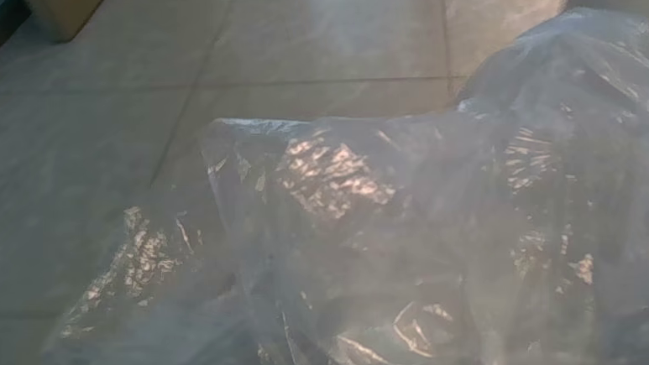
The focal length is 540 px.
(1) Find out if the spot at (14, 195) is farther than 24 inches from the camera
[A] Yes
[B] No
Solution: A
(2) Find out if the spot at (322, 101) is farther than 30 inches from the camera
[A] No
[B] Yes
Solution: B
(3) Find out if the spot at (174, 154) is farther than 70 inches from the camera
[A] No
[B] Yes
Solution: A
